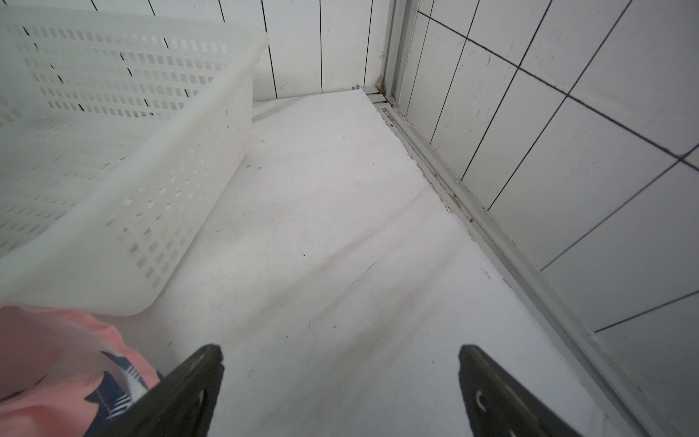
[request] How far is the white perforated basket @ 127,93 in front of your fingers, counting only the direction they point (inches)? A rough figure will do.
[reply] Estimated 10 inches.
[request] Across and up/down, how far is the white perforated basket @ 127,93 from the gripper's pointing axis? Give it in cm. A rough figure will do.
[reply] Go 26 centimetres to the left and 8 centimetres up.
